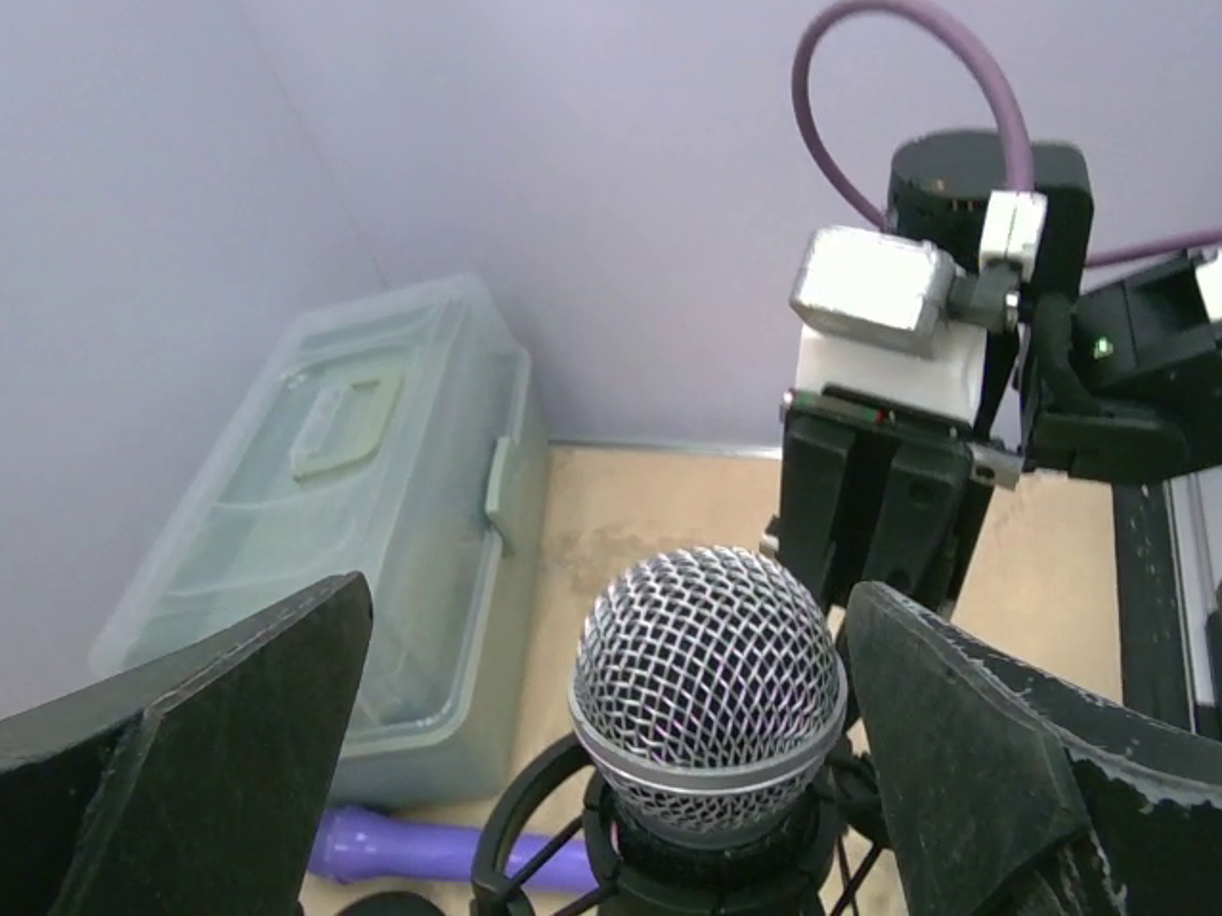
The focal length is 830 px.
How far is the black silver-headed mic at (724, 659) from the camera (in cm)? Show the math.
True span ≈ 5.3 cm
Endpoints: (623, 813), (785, 569)
Span in pixels = √((785 - 623)² + (813 - 569)²) = 293 px
Distance from the camera = focal length × true span / span in pixels = 830 × 5.3 / 293 = 15.0 cm
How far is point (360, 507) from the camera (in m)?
0.521
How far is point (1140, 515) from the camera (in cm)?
63.3
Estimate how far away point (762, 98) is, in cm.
61.4
